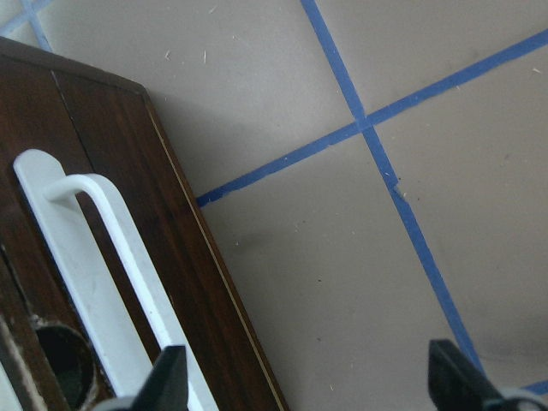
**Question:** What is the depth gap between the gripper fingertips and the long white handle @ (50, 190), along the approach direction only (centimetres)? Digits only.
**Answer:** 4.4

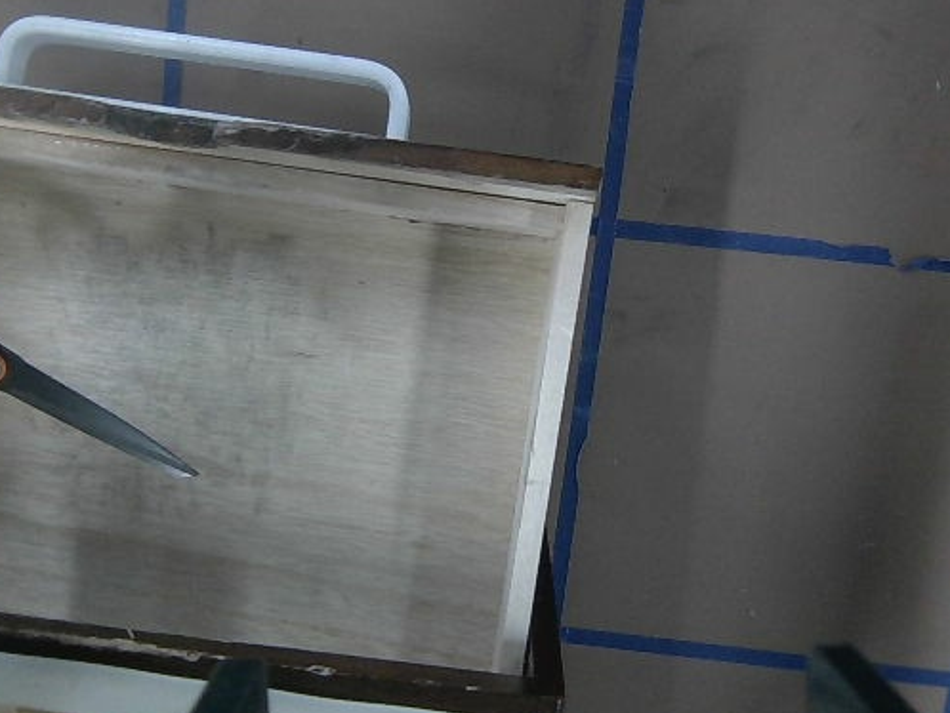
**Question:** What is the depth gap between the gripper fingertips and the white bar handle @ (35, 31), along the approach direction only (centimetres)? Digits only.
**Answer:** 20.8

